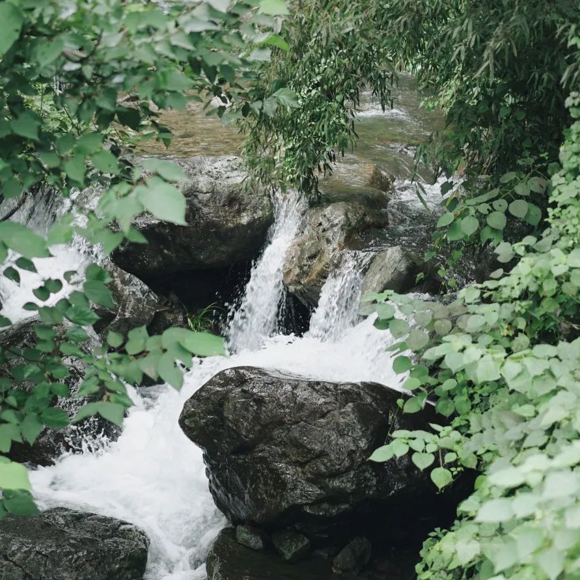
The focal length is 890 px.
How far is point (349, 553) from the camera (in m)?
6.207
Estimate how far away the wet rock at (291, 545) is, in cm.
625.8
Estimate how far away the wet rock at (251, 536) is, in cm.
645.7
